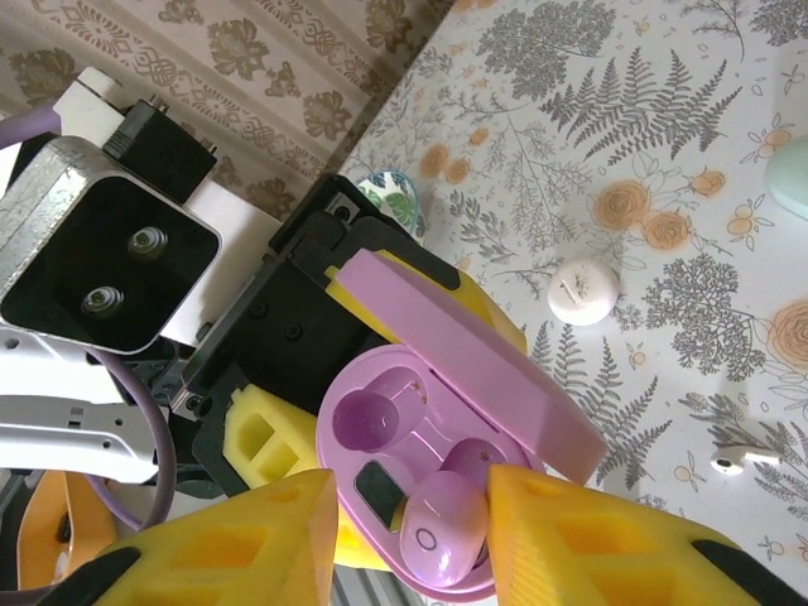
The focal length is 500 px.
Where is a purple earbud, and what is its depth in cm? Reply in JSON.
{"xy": [445, 524], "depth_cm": 9.1}
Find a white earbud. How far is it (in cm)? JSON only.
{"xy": [727, 460], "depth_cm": 26.3}
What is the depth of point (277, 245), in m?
0.16
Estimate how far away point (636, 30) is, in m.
0.40
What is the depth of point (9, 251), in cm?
10.2
